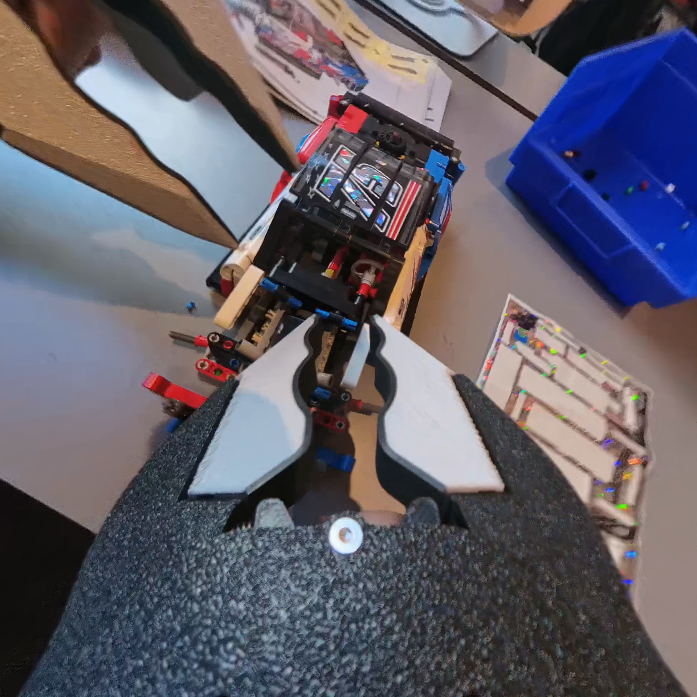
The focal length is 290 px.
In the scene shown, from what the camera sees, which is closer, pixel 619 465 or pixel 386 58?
pixel 619 465

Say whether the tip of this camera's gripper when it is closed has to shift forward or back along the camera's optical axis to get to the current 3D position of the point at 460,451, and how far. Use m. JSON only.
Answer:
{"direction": "back", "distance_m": 0.081}

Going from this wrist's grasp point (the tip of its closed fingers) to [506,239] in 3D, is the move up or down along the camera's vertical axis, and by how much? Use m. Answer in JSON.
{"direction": "up", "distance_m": 0.096}

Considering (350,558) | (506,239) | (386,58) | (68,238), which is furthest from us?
(386,58)

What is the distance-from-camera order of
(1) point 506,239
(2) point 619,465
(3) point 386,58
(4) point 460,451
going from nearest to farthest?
(4) point 460,451
(2) point 619,465
(1) point 506,239
(3) point 386,58

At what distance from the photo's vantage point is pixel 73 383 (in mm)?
161

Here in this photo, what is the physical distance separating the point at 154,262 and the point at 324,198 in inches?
4.89

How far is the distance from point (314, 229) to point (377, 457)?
0.423 ft

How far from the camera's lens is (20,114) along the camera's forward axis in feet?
0.250

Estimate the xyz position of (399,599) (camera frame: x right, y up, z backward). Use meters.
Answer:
(0.008, -0.038, -0.044)

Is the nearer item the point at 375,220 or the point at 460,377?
the point at 460,377

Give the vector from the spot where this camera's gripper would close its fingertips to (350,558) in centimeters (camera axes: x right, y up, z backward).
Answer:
(0.1, -4.9, 10.4)

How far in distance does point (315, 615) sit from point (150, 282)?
209 millimetres

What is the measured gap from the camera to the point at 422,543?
51 mm

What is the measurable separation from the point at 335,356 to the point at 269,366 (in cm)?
7.5

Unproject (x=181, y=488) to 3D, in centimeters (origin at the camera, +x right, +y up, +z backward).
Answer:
(-3.6, -3.0, -6.3)

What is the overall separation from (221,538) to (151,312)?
0.580 feet

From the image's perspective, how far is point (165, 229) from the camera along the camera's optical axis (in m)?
0.206

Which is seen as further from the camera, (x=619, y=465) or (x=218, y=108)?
(x=218, y=108)

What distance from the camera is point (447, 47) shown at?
0.389 m

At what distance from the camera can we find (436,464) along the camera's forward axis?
0.068 meters

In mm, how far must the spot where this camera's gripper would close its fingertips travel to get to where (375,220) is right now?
62

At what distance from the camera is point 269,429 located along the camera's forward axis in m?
0.076

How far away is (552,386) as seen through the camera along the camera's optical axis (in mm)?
243

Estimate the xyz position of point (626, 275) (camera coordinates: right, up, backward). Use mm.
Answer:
(264, 69, -278)

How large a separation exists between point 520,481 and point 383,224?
0.142 m

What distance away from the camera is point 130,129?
3.46 inches
